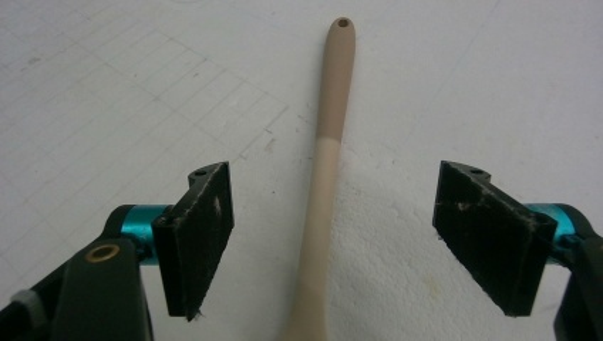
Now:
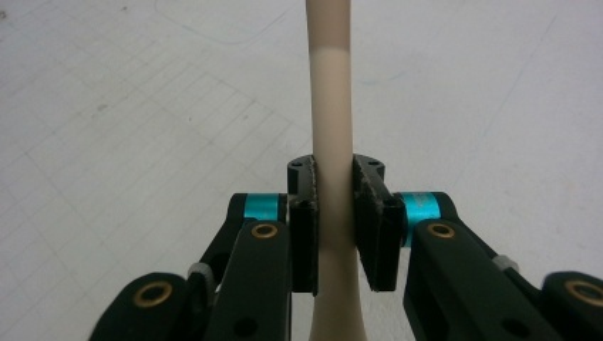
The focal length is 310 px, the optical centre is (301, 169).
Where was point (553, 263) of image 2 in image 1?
hidden
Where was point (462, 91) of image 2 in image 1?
[417, 55]
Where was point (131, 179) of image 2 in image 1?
[65, 135]
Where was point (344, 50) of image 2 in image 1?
moved
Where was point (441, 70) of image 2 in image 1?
[397, 35]
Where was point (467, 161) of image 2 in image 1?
[418, 119]
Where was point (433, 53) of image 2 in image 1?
[390, 19]
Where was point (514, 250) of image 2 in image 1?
hidden
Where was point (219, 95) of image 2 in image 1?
[169, 52]
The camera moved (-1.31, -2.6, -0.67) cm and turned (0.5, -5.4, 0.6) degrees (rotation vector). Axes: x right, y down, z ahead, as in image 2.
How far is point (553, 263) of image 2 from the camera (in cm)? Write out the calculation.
In image 1: hidden, so can't triangulate
Depth by eye ≈ 16.4 cm
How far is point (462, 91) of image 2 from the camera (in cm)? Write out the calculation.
In image 1: (417, 55)
Lens distortion: small
With the camera's turn undone = (417, 55) rotated by (-0.5, 5.4, -0.6) degrees = (450, 52)
Parallax in y = 52 − 91 = -39 px
Pixels from centre = 52 − 169 = -117 px
Depth = (focal length × move down − pixels from centre × move ahead) / parallax = (310 × (-2.6) − (-117) × (-0.67)) / (-39) = (-806 − 78.39) / (-39) = -884.39 / (-39) = 22.7 cm
